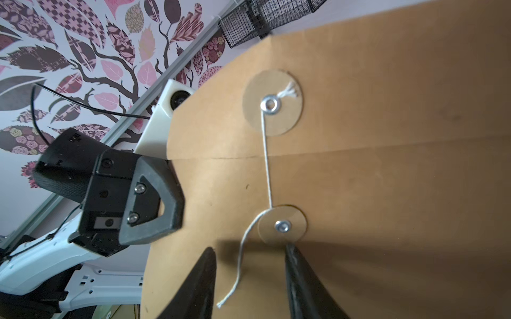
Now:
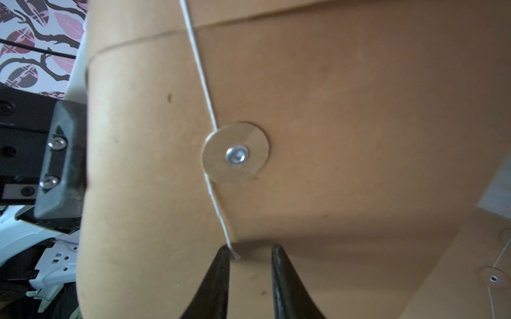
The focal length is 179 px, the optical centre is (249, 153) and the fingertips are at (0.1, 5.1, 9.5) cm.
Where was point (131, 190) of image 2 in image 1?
[210, 235]
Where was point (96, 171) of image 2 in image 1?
[192, 220]
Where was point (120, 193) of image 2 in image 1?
[202, 236]
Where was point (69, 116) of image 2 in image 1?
[156, 172]
